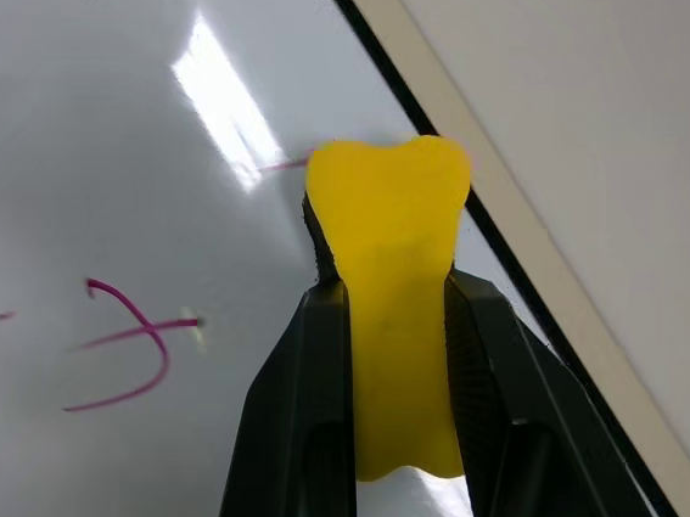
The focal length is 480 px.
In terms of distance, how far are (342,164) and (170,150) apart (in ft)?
0.149

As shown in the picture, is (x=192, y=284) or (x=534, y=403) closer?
(x=534, y=403)

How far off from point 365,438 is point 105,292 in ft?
0.220

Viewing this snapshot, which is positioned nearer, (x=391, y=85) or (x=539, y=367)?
(x=539, y=367)

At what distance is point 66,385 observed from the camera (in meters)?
0.106

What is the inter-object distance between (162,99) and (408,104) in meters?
0.062

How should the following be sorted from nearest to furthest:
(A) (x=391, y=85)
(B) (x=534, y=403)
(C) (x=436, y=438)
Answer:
1. (B) (x=534, y=403)
2. (C) (x=436, y=438)
3. (A) (x=391, y=85)

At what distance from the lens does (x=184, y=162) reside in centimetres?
11.7

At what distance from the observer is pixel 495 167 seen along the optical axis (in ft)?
0.405

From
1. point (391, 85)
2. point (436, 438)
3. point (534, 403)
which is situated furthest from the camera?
point (391, 85)

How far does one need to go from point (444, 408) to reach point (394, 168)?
0.049 metres

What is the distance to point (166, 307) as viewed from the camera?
111mm

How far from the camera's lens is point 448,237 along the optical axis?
0.322ft

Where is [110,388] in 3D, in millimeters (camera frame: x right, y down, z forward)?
(-53, 29, 108)

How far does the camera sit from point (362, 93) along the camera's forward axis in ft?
0.395

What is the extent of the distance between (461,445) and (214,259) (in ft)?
0.223

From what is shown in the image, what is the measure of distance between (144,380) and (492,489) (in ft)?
0.255

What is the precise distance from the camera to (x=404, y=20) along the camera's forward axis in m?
0.123

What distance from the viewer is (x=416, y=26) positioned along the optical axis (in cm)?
12.3

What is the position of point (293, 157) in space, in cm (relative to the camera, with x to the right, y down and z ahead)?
(-1.3, -2.5, 11.8)

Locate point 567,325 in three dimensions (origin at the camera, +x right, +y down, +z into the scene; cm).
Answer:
(5.6, 1.7, 12.1)

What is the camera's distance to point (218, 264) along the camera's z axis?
11.4cm
